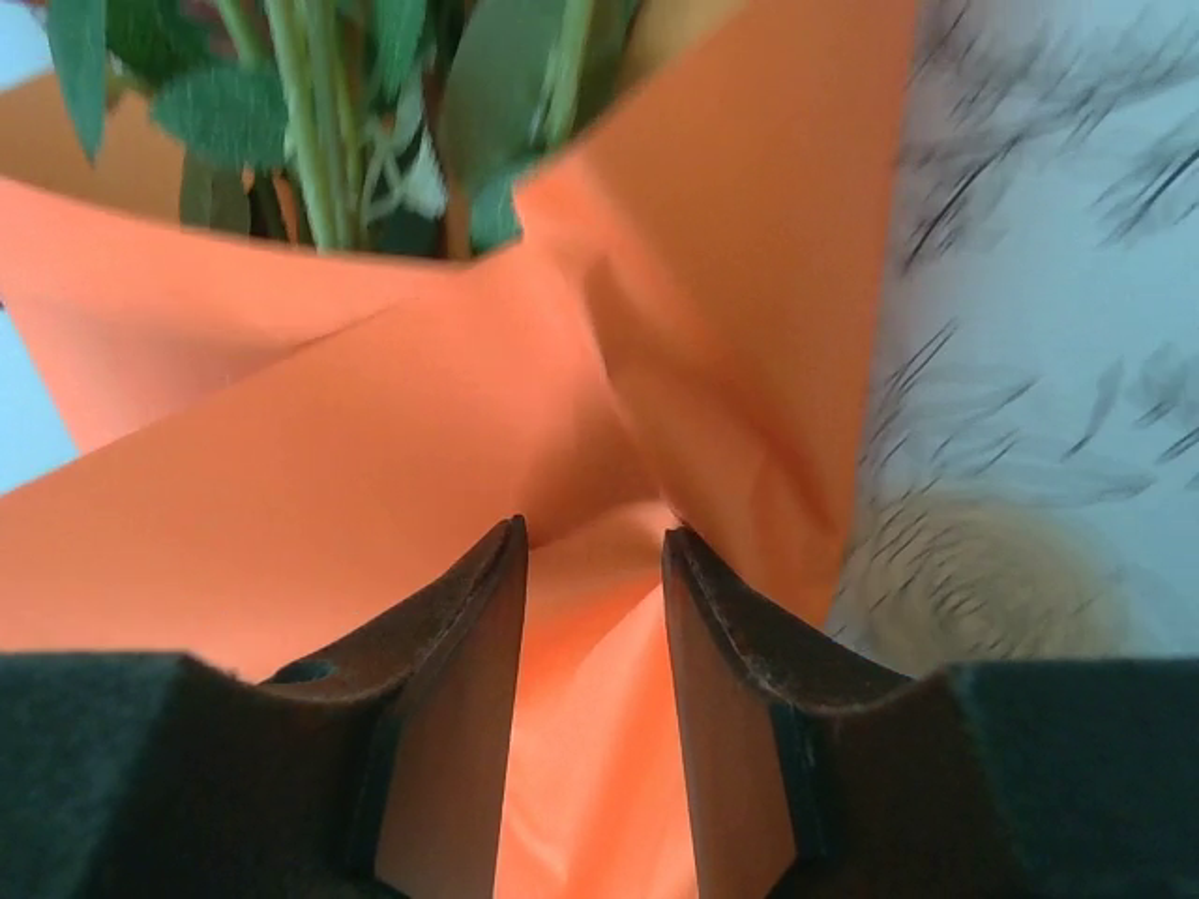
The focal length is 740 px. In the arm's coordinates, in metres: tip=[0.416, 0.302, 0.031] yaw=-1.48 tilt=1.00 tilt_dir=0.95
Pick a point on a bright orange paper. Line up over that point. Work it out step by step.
Bright orange paper: pixel (651, 364)
Where the gripper would land: (603, 538)
Error right in the image ~ 0.018 m
Error up in the image ~ 0.039 m
Image right, in the arm's axes = (cos(yaw), sin(yaw)) = (cos(-1.48), sin(-1.48)) = (0.091, -0.996)
Image up, in the arm's axes = (-sin(yaw), cos(yaw)) = (0.996, 0.091)
Move = error right * image right + error up * image up = 0.018 * (0.091, -0.996) + 0.039 * (0.996, 0.091) = (0.040, -0.014) m
New position = tip + move = (0.416, 0.302) + (0.040, -0.014) = (0.456, 0.288) m
Length of the move = sqrt(0.040**2 + (-0.014)**2) = 0.042 m
Lined up before moving (within 0.02 m)? 0.042 >= 0.02, so no
